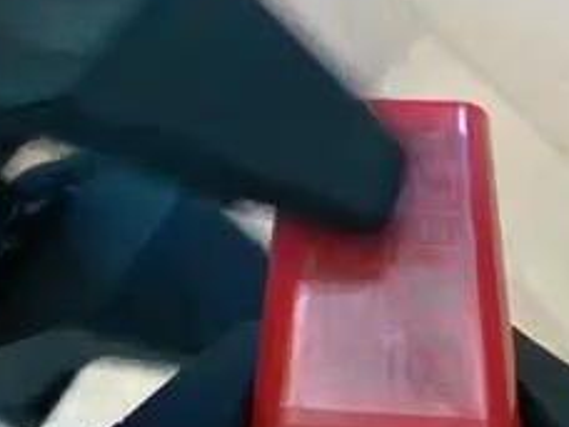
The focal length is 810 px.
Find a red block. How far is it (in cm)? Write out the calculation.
Pixel: (393, 360)
Edges: (255, 391), (516, 367)
Size in pixels = sqrt((516 - 255)^2 + (391 - 367)^2) = 262 px
Physical size ≈ 2.6 cm
Depth = focal length * physical size / size in pixels = 810 * 2.6 / 262 = 8.0 cm
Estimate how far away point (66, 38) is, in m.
0.087
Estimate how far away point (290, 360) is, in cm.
8.1
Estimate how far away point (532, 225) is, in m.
0.323
